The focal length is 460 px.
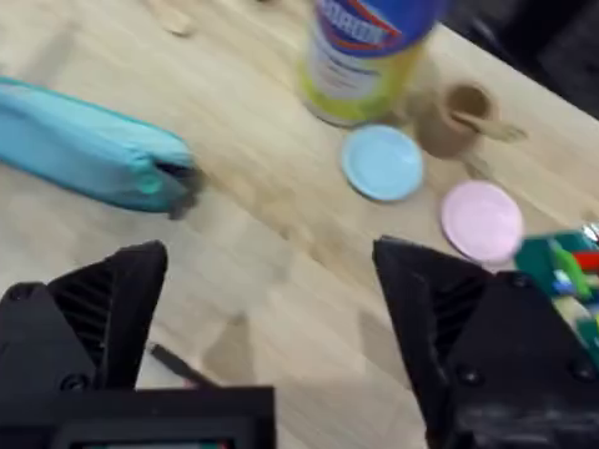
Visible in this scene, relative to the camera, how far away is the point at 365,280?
44.0 cm

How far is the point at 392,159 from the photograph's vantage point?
0.464 meters

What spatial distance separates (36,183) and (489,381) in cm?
43.9

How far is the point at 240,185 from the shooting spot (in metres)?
0.449

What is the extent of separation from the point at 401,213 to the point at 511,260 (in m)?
0.115

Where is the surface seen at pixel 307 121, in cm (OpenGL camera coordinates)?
(0.8, 10.8, -47.7)

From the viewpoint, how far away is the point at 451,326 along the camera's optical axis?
0.439 feet

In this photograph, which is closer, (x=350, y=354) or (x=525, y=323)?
(x=525, y=323)

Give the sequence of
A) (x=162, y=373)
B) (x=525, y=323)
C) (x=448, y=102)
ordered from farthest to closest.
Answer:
(x=448, y=102), (x=162, y=373), (x=525, y=323)

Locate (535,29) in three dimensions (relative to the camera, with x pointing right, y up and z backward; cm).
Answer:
(69.2, 57.6, -138.5)

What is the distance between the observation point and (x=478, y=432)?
0.337 feet

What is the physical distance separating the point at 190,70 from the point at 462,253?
0.335 m

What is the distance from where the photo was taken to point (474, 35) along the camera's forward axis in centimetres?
152.8

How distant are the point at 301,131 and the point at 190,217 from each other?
145 millimetres

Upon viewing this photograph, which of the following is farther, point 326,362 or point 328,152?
point 328,152

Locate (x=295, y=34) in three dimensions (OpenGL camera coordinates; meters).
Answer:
(-0.005, 0.211, -0.504)

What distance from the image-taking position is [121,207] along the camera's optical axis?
42.7cm

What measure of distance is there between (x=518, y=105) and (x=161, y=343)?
0.447m

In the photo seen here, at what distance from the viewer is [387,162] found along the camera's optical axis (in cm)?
46.3

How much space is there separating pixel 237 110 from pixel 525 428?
418 mm

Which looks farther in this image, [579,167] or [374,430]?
[579,167]

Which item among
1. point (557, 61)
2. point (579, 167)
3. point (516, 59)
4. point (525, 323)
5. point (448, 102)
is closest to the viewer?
point (525, 323)

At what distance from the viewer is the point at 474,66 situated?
0.522 meters
